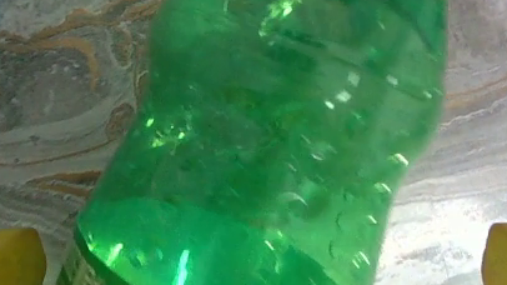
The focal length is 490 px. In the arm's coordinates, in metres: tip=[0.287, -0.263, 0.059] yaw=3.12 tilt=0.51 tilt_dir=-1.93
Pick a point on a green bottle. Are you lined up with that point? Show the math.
Green bottle: at (274, 144)
Spot straight below the gripper: (261, 254)
Offset right in the picture ≈ 0.002 m
Offset up in the picture ≈ 0.021 m
Picture right, in the arm's axes = (cos(yaw), sin(yaw)) = (cos(3.12), sin(3.12)) = (-1.000, 0.022)
Picture up, in the arm's axes = (-sin(yaw), cos(yaw)) = (-0.022, -1.000)
Move = offset right * picture right + offset up * picture up = 0.002 * (-1.000, 0.022) + 0.021 * (-0.022, -1.000) = (-0.002, -0.021) m
Target = tip + move = (0.287, -0.263) + (-0.002, -0.021) = (0.285, -0.284) m
Length of the move = sqrt((-0.002)^2 + (-0.021)^2) = 0.021 m
Lined up (within 0.02 m)? 0.021 >= 0.02, so no
